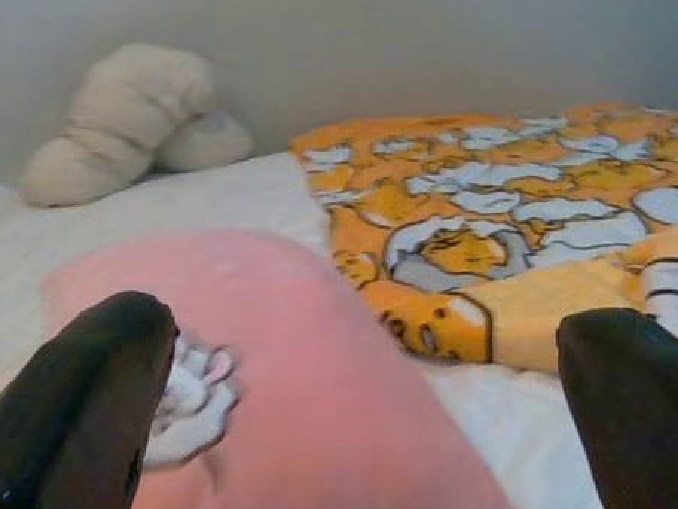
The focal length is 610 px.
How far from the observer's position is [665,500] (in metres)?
0.074

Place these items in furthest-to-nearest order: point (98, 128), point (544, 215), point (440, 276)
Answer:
point (98, 128)
point (544, 215)
point (440, 276)

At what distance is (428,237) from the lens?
0.724 metres

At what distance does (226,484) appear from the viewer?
0.258 m

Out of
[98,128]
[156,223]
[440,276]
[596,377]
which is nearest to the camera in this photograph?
[596,377]

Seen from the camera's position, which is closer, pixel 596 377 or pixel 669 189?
pixel 596 377

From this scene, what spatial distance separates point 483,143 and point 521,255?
0.528 m

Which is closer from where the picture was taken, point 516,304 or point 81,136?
point 516,304

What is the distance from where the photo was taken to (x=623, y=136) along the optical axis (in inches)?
42.56

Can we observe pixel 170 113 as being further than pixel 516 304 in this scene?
Yes

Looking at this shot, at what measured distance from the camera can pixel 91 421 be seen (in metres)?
0.067

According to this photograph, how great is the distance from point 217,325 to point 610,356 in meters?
0.268

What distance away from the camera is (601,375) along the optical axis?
9.0 cm

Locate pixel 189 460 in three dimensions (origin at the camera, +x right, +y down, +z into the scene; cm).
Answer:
(-6.6, 9.2, 26.3)

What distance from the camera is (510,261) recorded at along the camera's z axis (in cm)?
65.0

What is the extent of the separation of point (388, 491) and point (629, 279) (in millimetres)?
323

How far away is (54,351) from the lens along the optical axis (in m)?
0.076

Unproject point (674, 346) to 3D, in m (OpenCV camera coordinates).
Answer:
(0.046, 0.012, 0.083)

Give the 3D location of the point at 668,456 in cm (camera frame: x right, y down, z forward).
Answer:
(4.0, 2.4, 7.3)

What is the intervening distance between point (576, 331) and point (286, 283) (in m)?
0.292

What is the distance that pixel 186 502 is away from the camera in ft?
0.825

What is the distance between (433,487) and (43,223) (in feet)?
3.016

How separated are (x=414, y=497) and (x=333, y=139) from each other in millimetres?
1054
